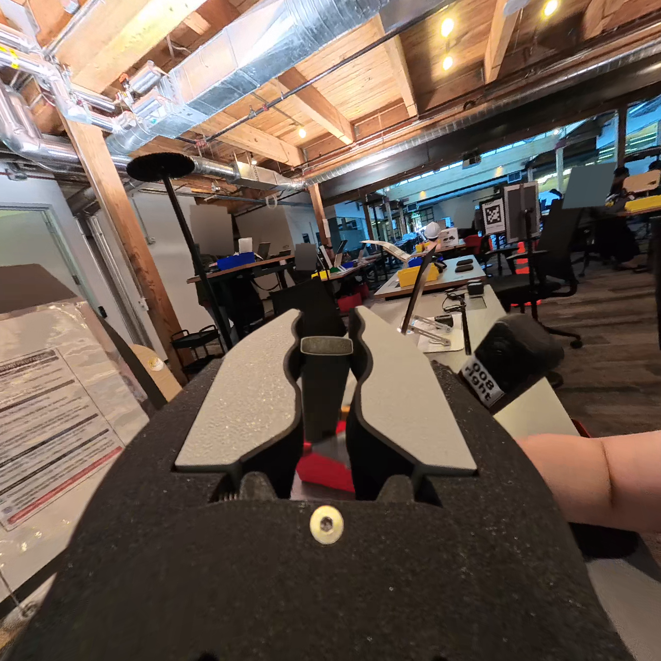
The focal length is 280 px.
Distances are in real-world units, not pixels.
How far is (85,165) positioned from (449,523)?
358.2cm

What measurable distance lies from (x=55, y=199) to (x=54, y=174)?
27.8cm

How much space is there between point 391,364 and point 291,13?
2762mm

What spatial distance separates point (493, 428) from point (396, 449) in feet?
0.09

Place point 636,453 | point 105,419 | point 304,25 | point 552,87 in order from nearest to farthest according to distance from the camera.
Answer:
point 636,453 → point 105,419 → point 304,25 → point 552,87

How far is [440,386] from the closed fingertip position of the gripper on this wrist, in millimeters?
73

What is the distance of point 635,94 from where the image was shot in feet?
14.94

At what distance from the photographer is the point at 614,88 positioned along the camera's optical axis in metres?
4.42

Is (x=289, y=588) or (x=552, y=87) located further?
(x=552, y=87)

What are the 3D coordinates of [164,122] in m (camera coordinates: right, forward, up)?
(-1.525, 2.546, 1.907)

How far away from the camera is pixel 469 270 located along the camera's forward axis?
82.35 inches

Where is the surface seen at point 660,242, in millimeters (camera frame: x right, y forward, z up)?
(718, 604, 192)

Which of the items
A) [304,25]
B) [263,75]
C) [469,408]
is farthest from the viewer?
[263,75]

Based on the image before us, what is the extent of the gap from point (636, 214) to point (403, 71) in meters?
3.40

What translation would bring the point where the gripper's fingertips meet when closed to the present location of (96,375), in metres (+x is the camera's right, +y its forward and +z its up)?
(-0.345, 0.267, -0.075)

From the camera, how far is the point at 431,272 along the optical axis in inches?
79.72

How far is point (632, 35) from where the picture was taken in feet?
12.48

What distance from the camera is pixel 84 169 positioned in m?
2.48

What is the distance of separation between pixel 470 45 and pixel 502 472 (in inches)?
239.75

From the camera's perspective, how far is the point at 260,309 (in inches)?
131.69

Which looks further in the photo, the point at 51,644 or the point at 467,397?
the point at 467,397

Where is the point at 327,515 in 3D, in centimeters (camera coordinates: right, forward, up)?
(-0.1, 5.2, -3.4)

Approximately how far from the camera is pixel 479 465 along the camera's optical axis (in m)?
0.06

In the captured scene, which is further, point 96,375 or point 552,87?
point 552,87

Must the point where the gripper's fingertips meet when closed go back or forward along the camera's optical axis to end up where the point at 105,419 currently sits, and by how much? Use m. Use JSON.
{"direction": "forward", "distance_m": 0.254}

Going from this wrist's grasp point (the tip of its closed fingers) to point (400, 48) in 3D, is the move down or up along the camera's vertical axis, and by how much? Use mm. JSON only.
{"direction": "up", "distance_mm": 3367}

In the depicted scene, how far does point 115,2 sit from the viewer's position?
1850 millimetres
